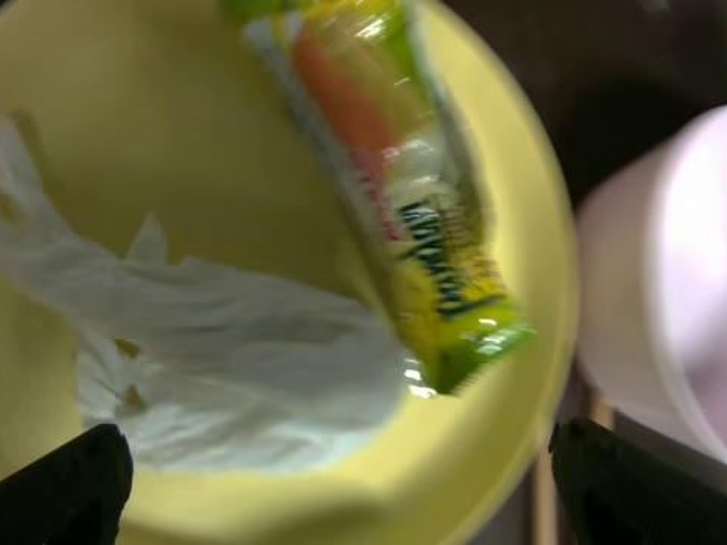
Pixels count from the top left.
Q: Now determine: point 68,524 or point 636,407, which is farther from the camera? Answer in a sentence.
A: Comparing how far point 68,524 and point 636,407 are from the camera, the farther is point 636,407.
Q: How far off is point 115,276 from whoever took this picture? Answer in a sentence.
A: The estimated depth of point 115,276 from the camera is 0.125 meters.
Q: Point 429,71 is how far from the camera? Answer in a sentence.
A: The distance from the camera to point 429,71 comes out to 0.152 meters.
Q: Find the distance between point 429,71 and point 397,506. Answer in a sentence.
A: The distance separating point 429,71 and point 397,506 is roughly 0.133 meters.
